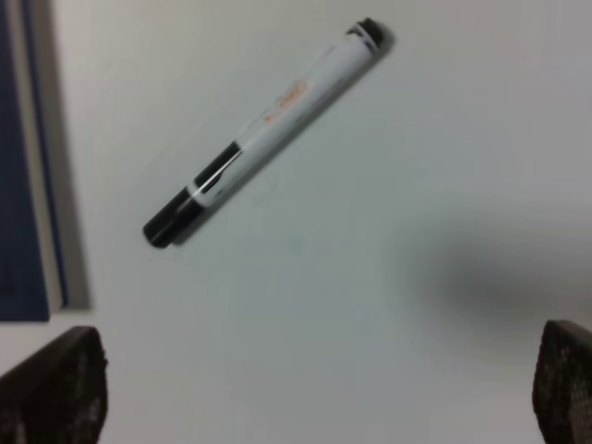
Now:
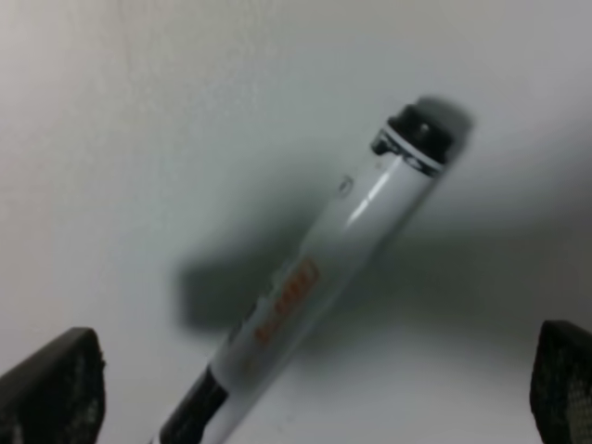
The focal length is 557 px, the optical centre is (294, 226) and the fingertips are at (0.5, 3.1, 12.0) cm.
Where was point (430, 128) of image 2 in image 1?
[374, 27]
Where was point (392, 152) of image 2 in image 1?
[355, 33]
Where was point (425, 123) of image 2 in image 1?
[372, 24]
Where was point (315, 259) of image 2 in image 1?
[305, 80]
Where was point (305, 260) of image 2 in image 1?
[299, 81]
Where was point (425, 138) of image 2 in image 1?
[372, 30]
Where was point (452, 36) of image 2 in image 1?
out of view
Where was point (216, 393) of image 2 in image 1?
[234, 150]
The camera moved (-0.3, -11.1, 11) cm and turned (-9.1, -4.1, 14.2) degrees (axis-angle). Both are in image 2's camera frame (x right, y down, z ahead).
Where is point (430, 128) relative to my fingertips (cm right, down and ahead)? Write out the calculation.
Same point in image 1: (374, 27)
Lens distortion: small
With the camera's turn undone = (374, 27) rotated by (9.1, 4.1, -14.2) degrees = (355, -102)
Shift in y = -102 − 128 = -230 px
Pixels from centre = -102 − 226 = -328 px
Depth = (focal length × move down − pixels from centre × move ahead) ÷ shift = (557 × (-11.1) − (-328) × 11) ÷ (-230) = (-6182.7 − (-3608)) ÷ (-230) = -2574.7 ÷ (-230) = 11.2 cm
Right of the camera = (x − centre x) × depth ÷ focal length = (430 − 294) × 11.2 ÷ 557 = 2.7 cm
Down from the camera = (y − centre y) × depth ÷ focal length = (128 − 226) × 11.2 ÷ 557 = -2.0 cm
From the fingertips = (right, down, depth) − fingertips = (2.7, -2.0, 11.2) − (0.5, 3.1, 12.0) = (2.2, -5.1, -0.8) cm
Between the fingers? no
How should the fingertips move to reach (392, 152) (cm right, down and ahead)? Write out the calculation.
Same point in image 1: (355, 33)
Lens distortion: small
With the camera's turn undone = (355, 33) rotated by (9.1, 4.1, -14.2) degrees = (336, -89)
Shift in y = -89 − 152 = -241 px
Pixels from centre = -89 − 226 = -315 px
Depth = (focal length × move down − pixels from centre × move ahead) ÷ shift = (557 × (-11.1) − (-315) × 11) ÷ (-241) = (-6182.7 − (-3465)) ÷ (-241) = -2717.7 ÷ (-241) = 11.3 cm
Right of the camera = (x − centre x) × depth ÷ focal length = (392 − 294) × 11.3 ÷ 557 = 2.0 cm
Down from the camera = (y − centre y) × depth ÷ focal length = (152 − 226) × 11.3 ÷ 557 = -1.5 cm
From the fingertips = (right, down, depth) − fingertips = (2.0, -1.5, 11.3) − (0.5, 3.1, 12.0) = (1.5, -4.6, -0.7) cm
Between the fingers? no
